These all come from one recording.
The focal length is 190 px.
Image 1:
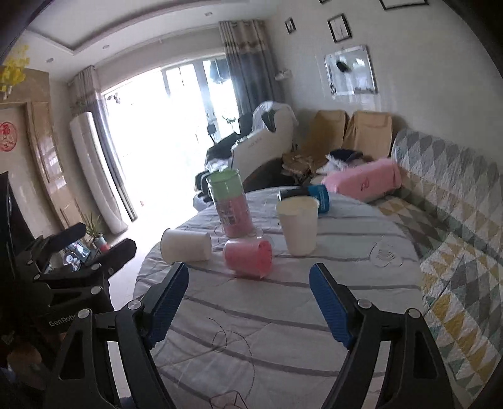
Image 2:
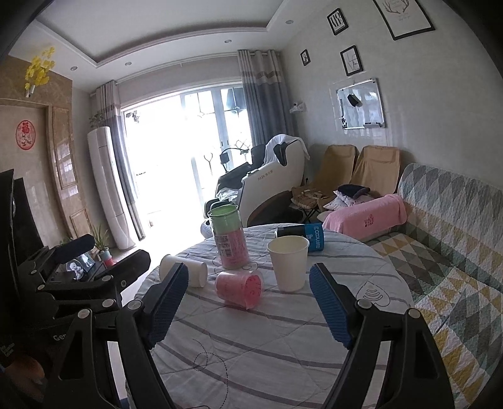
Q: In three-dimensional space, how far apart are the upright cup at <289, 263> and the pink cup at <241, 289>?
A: I'd say 8.9 centimetres.
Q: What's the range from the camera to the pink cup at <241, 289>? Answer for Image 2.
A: The pink cup at <241, 289> sits about 28.9 centimetres away.
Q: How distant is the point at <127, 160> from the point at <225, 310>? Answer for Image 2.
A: Roughly 292.0 centimetres in a straight line.
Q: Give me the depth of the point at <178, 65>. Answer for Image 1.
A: Approximately 213.4 centimetres.
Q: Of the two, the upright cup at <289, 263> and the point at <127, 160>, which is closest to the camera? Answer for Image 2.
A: The upright cup at <289, 263> is the nearer one.
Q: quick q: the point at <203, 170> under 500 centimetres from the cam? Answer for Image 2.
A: Yep.
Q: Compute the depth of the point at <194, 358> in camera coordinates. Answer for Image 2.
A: Close to 21.6 centimetres.
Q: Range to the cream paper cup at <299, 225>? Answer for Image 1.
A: 29.9 centimetres, roughly.
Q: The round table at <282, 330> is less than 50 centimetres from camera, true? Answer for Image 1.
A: Yep.
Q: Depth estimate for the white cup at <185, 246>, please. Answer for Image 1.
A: Roughly 34.8 centimetres.
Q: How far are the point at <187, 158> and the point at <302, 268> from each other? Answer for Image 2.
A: Approximately 296.5 centimetres.
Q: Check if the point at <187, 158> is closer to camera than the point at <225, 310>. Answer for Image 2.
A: Nope.
